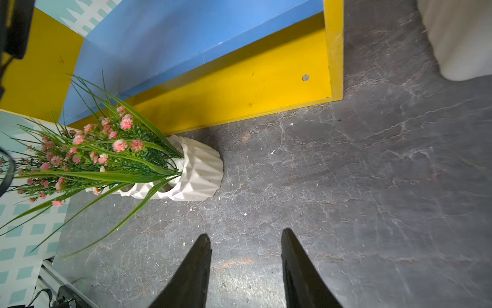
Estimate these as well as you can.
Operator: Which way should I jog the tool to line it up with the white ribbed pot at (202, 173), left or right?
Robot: Left.
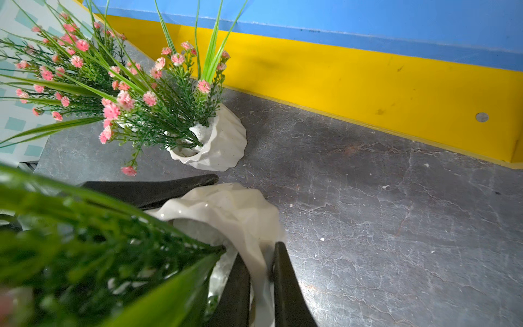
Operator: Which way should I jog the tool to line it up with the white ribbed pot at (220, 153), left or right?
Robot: Left.
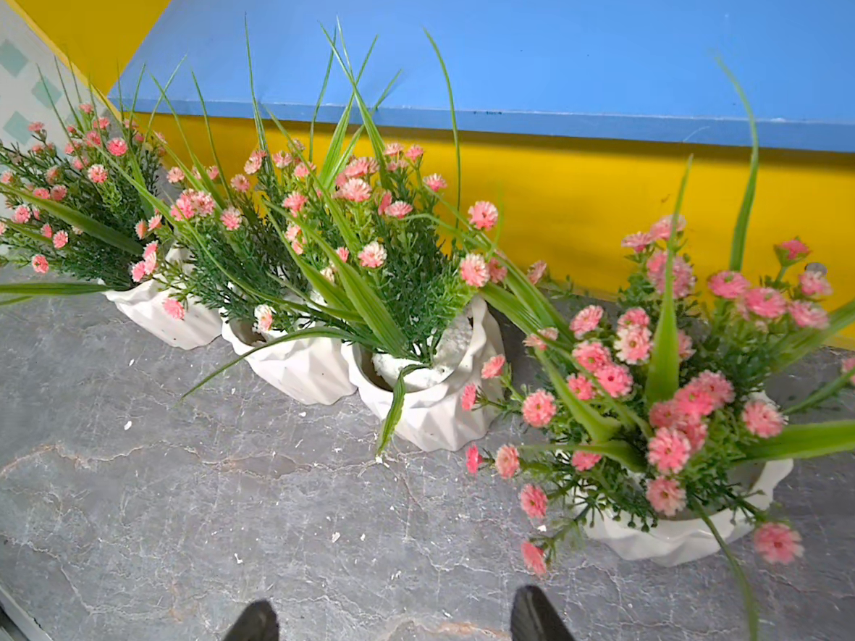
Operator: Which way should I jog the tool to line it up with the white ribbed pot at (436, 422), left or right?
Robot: Right.
